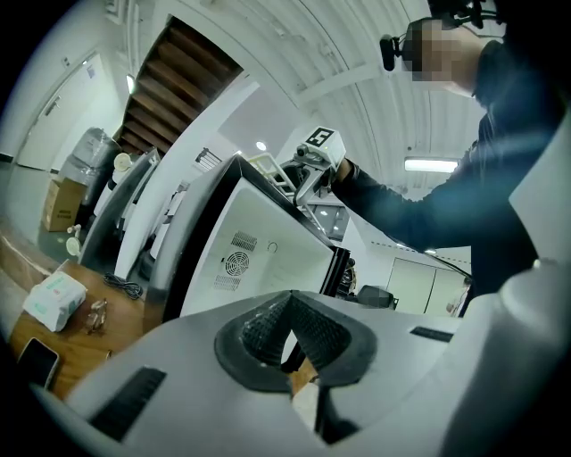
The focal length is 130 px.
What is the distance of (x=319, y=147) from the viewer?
0.821 ft

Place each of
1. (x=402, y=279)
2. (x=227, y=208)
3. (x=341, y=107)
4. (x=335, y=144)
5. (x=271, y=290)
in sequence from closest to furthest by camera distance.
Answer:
(x=227, y=208), (x=335, y=144), (x=271, y=290), (x=341, y=107), (x=402, y=279)

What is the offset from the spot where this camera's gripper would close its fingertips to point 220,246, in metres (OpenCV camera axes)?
(-0.205, 0.009, 0.262)

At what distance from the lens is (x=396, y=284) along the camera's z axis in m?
3.971

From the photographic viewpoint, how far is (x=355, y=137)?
1.606 meters

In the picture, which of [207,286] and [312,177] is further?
[207,286]

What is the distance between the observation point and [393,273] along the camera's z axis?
164.87 inches

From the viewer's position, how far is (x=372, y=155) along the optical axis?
173.4 centimetres

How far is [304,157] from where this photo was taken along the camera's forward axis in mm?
276

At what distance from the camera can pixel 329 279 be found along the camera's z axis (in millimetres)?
430

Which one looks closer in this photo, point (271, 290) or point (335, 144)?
point (335, 144)

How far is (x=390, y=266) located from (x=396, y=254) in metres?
0.524

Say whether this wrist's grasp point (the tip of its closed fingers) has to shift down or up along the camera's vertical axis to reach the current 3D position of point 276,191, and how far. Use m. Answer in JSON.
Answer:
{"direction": "up", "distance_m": 0.108}

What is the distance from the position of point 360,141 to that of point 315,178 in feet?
6.643

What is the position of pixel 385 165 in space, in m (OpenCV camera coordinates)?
(1.557, -0.954, 1.755)

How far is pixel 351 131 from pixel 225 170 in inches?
82.53

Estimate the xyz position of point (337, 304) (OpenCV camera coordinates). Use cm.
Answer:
(3.5, 5.5, 8.2)

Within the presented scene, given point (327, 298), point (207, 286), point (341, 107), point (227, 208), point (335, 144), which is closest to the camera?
point (327, 298)

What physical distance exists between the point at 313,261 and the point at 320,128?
40.1 centimetres

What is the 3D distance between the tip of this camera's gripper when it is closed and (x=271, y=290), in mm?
457

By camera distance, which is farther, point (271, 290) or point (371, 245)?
point (371, 245)

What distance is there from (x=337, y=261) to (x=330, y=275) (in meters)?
0.055

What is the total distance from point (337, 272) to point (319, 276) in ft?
0.211

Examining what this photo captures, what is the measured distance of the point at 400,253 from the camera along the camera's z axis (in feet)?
14.022

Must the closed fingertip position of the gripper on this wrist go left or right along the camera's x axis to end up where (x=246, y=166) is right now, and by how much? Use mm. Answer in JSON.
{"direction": "left", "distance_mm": 63}

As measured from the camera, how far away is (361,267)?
475.0 cm

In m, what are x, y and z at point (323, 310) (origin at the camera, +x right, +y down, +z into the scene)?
(0.024, 0.057, 0.080)
